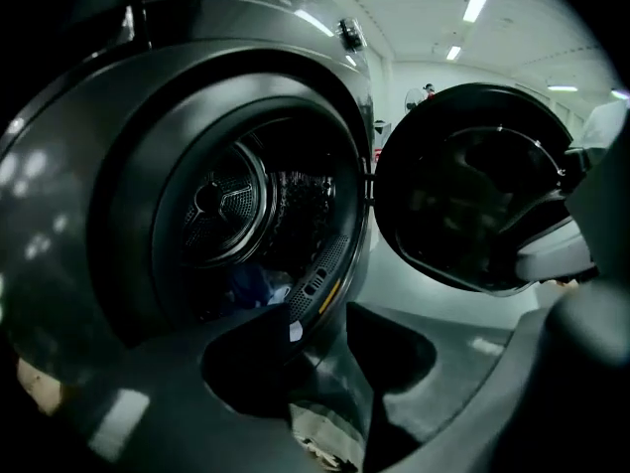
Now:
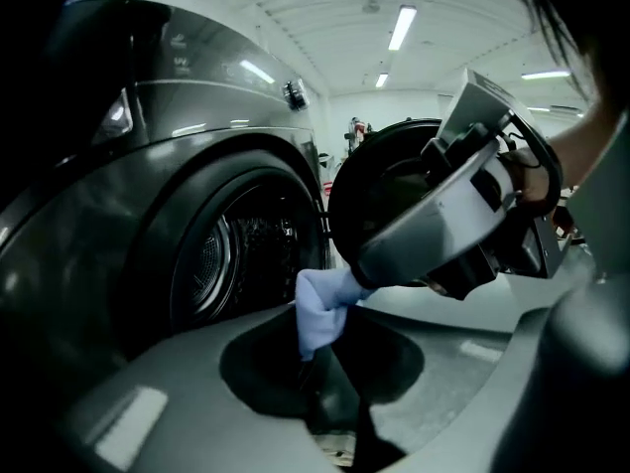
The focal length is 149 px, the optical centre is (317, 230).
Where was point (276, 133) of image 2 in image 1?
[318, 60]
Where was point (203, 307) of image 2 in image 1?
[228, 254]
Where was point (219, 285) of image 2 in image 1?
[250, 235]
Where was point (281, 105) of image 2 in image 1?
[330, 35]
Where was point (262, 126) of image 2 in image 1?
[302, 46]
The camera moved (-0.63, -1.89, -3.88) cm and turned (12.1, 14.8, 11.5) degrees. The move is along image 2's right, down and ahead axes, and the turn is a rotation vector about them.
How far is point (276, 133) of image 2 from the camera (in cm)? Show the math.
In image 1: (318, 60)
Lens distortion: too large to triangulate
Estimated depth ≈ 16.5 cm
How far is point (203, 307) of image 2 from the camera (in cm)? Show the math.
In image 1: (228, 254)
Lens distortion: too large to triangulate
Estimated depth ≈ 46.5 cm
